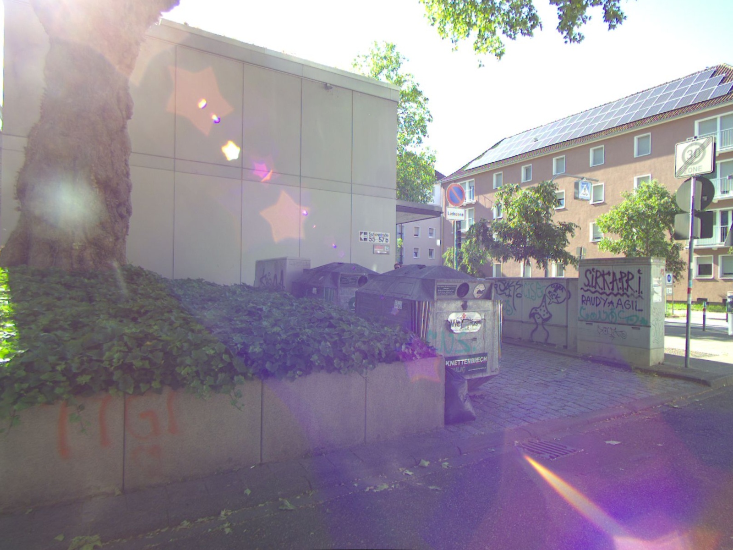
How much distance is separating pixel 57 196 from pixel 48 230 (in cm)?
43

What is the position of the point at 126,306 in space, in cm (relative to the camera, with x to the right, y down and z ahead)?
(-240, 30, 450)

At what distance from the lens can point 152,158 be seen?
426 inches

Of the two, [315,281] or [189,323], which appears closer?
[189,323]

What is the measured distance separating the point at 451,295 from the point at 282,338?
2.41 metres

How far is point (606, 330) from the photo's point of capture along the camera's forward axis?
28.3 ft

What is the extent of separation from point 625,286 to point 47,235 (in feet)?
30.4

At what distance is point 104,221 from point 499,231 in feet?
44.8

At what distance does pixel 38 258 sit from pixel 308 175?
7997 mm

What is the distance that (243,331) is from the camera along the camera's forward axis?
4141 mm

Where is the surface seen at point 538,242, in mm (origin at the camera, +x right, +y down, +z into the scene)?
(6376, -1154, 16740)

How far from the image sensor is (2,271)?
5341 mm

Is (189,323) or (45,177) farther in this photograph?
(45,177)

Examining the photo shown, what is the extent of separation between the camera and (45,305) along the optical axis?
4.29 m

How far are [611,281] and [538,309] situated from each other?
5.96 feet

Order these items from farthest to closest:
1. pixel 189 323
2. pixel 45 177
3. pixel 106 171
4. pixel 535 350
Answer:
pixel 535 350 → pixel 106 171 → pixel 45 177 → pixel 189 323

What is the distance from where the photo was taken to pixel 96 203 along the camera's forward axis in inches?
249

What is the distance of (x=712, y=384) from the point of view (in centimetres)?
686

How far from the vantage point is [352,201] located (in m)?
13.7

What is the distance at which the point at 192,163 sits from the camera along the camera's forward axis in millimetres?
11305

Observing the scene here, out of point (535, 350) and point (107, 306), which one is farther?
point (535, 350)

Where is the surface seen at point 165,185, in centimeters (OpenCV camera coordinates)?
(-489, -209, 1098)

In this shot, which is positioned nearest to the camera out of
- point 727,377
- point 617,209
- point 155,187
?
point 727,377
